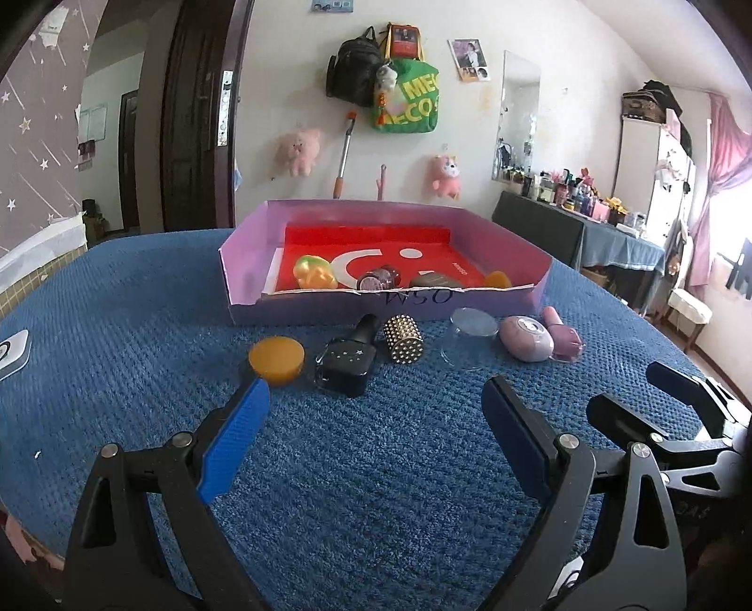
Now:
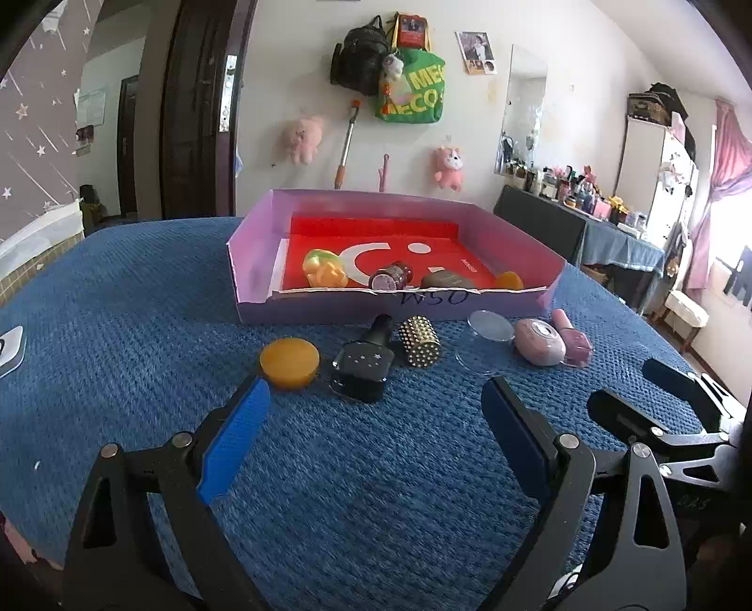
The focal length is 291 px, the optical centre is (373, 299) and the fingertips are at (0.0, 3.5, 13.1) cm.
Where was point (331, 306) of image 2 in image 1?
[317, 306]
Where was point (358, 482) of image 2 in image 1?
[336, 471]
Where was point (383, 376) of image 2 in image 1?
[363, 370]
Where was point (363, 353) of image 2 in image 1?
[345, 349]
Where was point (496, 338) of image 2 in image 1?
[478, 334]
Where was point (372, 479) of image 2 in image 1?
[351, 468]
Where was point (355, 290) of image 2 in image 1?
[339, 290]
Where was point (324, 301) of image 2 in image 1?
[310, 301]
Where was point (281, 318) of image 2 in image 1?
[270, 319]
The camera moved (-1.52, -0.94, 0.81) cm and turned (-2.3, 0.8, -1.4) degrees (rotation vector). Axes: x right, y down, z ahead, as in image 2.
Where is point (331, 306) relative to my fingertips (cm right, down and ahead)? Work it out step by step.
Match in image 1: (317, 306)
Lens distortion: small
Without the rotation = (317, 306) rotated by (2.3, -0.8, 1.4) degrees = (313, 293)
Parallax in x = 313 - 331 = -18 px
Pixels from centre = 313 - 373 = -60 px
Depth = (focal length * move right - pixels from centre * move ahead) / parallax = (291 * (-1.52) - (-60) * 0.81) / (-18) = (-442.32 - (-48.6)) / (-18) = -393.72 / (-18) = 21.9 cm
Right of the camera = (x - centre x) * depth / focal length = (331 - 373) * 21.9 / 291 = -3.2 cm
Down from the camera = (y - centre y) * depth / focal length = (306 - 299) * 21.9 / 291 = 0.5 cm
Offset = (right, down, depth) - fingertips = (-3.2, 0.5, 21.9) - (0.0, 3.5, 13.1) = (-3.2, -3.0, 8.8) cm
Between the fingers? no
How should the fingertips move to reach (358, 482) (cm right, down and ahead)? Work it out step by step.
Match in image 1: (336, 471)
Lens distortion: too large to triangulate
Depth: about 12.4 cm
Right of the camera: about -0.7 cm
Down from the camera: about 9.1 cm
Offset = (right, down, depth) - fingertips = (-0.7, 9.1, 12.4) - (0.0, 3.5, 13.1) = (-0.7, 5.6, -0.7) cm
Between the fingers? no
